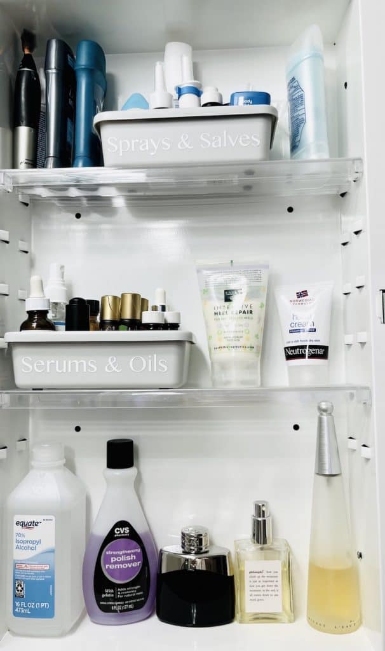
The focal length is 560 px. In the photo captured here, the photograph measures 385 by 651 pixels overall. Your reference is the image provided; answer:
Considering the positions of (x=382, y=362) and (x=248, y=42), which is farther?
(x=248, y=42)

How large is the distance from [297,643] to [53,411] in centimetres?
41

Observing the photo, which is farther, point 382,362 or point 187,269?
point 187,269

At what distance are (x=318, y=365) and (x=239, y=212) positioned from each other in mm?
240

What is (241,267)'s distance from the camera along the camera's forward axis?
2.29ft

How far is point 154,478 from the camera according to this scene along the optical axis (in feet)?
2.45

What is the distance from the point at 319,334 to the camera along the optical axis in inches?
26.8

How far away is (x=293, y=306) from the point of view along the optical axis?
0.70 m

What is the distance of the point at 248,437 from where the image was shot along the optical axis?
745mm

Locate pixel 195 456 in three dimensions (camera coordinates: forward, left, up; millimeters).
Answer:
(747, -5, -175)

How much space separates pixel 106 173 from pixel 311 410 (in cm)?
40

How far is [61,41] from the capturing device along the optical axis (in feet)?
2.33

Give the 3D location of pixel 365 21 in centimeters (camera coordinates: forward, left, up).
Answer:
(62, -19, 34)

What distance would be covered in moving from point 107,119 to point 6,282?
0.24m

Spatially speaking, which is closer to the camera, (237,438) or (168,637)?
(168,637)

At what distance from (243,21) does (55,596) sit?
2.42ft

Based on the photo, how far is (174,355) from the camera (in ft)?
2.10

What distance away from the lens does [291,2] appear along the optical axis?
2.20 feet

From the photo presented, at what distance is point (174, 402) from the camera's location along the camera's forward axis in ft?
2.10

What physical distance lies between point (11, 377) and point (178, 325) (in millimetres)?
222

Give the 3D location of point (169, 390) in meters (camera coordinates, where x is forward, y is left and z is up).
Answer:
(0.65, 0.03, -0.07)
